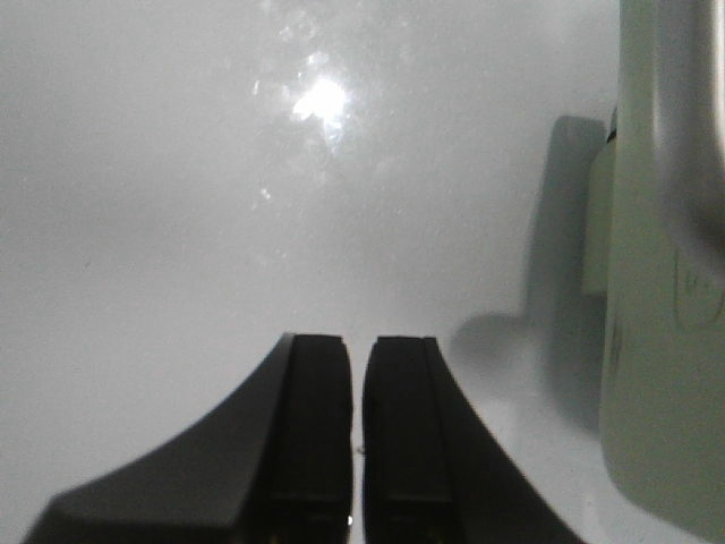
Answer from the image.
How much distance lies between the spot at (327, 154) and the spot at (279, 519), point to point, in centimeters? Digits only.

27.5

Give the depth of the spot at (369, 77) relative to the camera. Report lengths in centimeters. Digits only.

34.7

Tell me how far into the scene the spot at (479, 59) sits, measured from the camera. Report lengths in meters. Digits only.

0.359

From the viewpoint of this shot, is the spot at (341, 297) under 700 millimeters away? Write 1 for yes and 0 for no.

1

